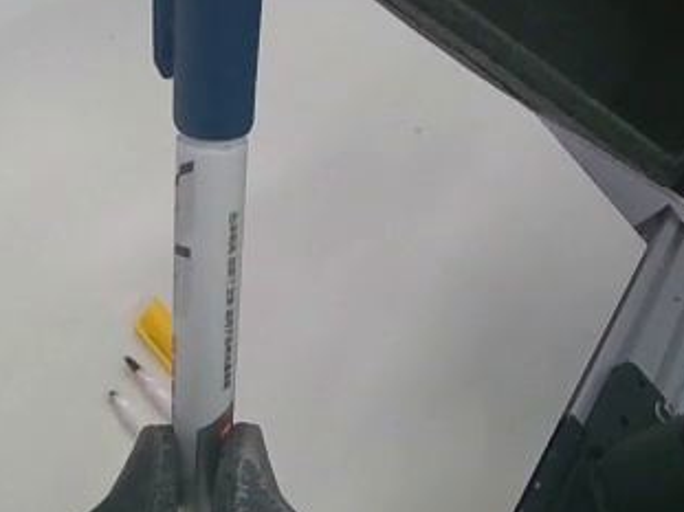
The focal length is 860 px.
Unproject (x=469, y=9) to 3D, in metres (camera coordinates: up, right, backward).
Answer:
(0.031, 0.016, -0.111)

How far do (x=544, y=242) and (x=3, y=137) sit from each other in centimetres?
34.5

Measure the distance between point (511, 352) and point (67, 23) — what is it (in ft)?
0.94

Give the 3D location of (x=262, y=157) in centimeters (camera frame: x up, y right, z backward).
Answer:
(4.9, -4.0, -42.9)

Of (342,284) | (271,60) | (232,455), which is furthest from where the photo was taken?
(271,60)

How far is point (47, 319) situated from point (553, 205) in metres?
0.38

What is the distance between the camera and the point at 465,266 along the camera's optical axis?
0.49 meters

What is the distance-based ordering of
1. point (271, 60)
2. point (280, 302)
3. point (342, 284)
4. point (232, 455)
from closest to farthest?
point (232, 455)
point (280, 302)
point (342, 284)
point (271, 60)

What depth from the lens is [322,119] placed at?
0.47 m

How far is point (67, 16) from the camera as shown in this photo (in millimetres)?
393

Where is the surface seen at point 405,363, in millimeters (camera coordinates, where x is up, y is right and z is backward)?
(-53, 30, -419)

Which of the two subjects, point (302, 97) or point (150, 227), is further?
point (302, 97)

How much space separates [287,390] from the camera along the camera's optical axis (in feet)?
1.19

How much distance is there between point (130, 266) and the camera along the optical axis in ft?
1.13

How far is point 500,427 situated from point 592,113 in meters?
0.34

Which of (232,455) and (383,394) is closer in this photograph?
(232,455)

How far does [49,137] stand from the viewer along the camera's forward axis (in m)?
0.35

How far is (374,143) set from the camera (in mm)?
496

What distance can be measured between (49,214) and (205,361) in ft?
0.75

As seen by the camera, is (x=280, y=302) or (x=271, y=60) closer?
(x=280, y=302)

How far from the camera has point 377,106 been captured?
517 mm

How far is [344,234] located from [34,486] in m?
0.21

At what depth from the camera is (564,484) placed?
43.7 cm
